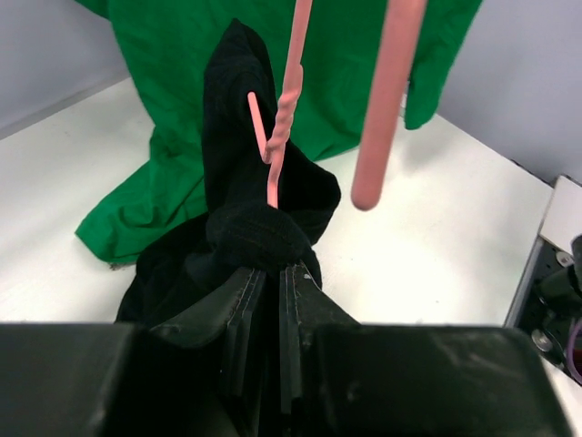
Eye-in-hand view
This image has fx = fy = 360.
| camera-nearest of the surface at (348, 340) and the surface at (323, 42) | the surface at (348, 340) |
| straight-line distance the surface at (506, 186) to the surface at (391, 309) | 36 centimeters |
| the surface at (184, 55) distance from lens | 44 centimeters |
| the surface at (105, 25) to the surface at (332, 286) straight line | 52 centimeters |
| the surface at (105, 25) observed depth | 54 centimeters |
